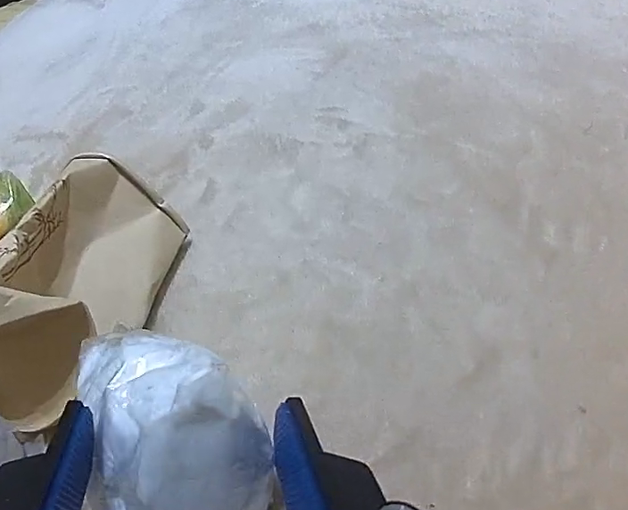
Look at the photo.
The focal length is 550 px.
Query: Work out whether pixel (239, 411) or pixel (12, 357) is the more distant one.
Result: pixel (12, 357)
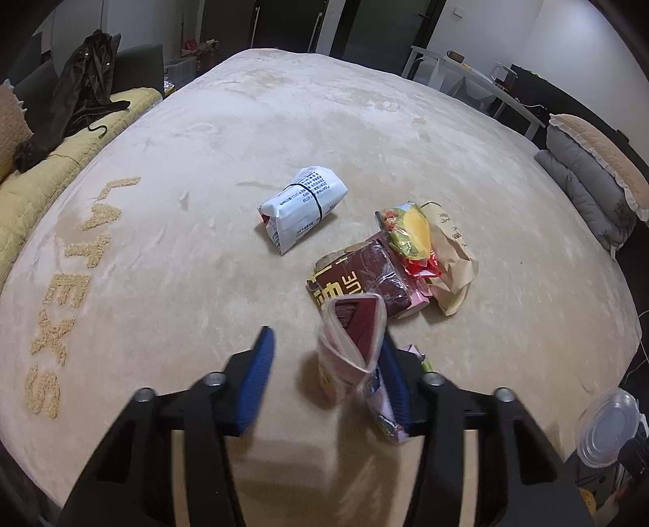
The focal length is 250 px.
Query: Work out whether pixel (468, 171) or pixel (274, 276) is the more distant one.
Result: pixel (468, 171)
